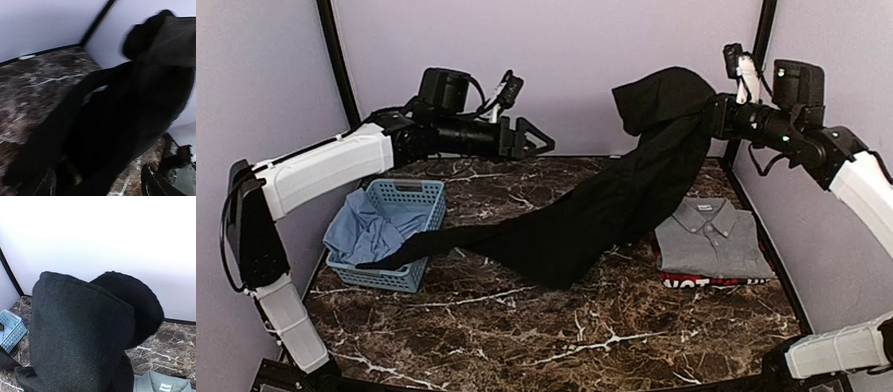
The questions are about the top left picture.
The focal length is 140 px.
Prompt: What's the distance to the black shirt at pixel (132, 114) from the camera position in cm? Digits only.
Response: 25.1

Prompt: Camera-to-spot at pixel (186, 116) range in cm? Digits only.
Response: 63.6

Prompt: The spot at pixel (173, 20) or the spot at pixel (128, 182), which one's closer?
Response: spot at pixel (173, 20)

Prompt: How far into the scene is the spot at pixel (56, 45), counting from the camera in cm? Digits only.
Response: 66.0

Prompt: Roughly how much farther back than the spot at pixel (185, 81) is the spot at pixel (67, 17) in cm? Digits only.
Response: 33.0

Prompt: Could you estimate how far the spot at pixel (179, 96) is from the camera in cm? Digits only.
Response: 20.9

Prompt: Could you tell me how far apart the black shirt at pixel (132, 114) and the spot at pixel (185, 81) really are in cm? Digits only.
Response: 11.3

